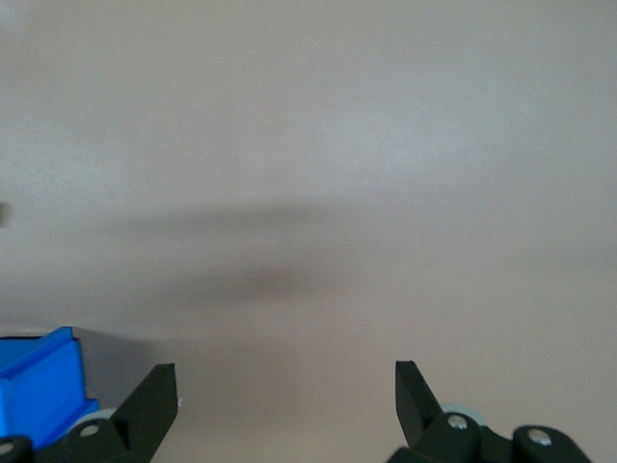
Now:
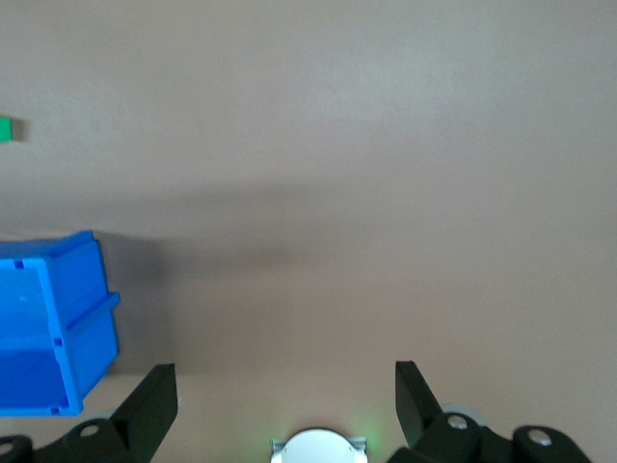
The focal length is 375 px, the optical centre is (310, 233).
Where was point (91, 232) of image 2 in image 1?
[70, 329]
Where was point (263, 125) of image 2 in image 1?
[272, 215]
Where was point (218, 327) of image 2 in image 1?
[213, 442]
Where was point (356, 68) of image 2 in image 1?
[379, 153]
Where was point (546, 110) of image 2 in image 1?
[602, 202]
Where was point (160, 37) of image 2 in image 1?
[159, 118]
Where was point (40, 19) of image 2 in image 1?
[31, 100]
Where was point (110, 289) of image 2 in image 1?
[88, 396]
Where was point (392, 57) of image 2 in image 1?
[421, 142]
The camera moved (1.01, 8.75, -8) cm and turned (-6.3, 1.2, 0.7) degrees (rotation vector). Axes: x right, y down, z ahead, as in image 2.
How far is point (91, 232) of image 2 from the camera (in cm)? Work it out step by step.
Same point in image 1: (70, 329)
Lens distortion: small
With the camera's turn undone = (70, 329) rotated by (6.3, -1.2, -0.7) degrees = (65, 290)
Shift in y = 290 - 232 = 58 px
Pixels from centre = 290 - 233 = 57 px
Depth = (focal length * move down - pixels from centre * move ahead) / shift = (375 * 8.75 - 57 * (-8)) / 58 = (3281.25 - (-456)) / 58 = 3737.25 / 58 = 64.4 cm
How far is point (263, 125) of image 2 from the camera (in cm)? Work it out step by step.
Same point in image 1: (272, 215)
Lens distortion: small
With the camera's turn undone = (272, 215) rotated by (6.3, -1.2, -0.7) degrees = (263, 174)
Shift in y = 174 - 125 = 49 px
Pixels from centre = 174 - 233 = -59 px
Depth = (focal length * move down - pixels from centre * move ahead) / shift = (375 * 8.75 - (-59) * (-8)) / 49 = (3281.25 - 472) / 49 = 2809.25 / 49 = 57.3 cm
